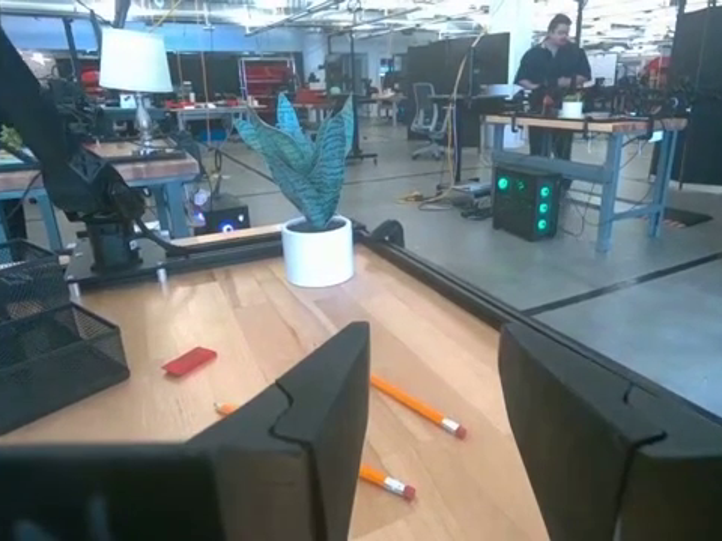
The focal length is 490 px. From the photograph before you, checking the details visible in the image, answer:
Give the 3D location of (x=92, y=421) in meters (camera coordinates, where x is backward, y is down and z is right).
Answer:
(-0.416, 0.124, -0.219)

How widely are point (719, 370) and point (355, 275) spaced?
80.92 inches

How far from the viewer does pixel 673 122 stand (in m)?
3.098

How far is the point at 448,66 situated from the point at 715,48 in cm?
226.2

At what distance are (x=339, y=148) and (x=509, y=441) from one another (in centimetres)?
41.0

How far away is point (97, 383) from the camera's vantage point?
0.448m

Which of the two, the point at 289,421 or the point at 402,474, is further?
the point at 402,474

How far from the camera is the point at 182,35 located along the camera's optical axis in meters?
4.434

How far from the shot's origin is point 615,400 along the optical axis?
0.220ft

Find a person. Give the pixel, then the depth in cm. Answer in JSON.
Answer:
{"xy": [554, 60], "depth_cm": 365.9}

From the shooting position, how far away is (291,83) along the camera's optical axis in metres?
4.754

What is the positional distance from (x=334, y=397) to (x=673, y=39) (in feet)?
17.319

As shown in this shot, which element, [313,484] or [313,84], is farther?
[313,84]

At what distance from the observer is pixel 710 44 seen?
392.8 centimetres

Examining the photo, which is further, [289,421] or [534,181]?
[534,181]

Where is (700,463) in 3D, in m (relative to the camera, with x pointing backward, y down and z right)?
(-0.046, 0.019, 0.033)

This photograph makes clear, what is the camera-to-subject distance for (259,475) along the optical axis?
0.148 feet

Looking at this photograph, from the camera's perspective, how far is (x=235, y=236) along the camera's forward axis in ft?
2.870
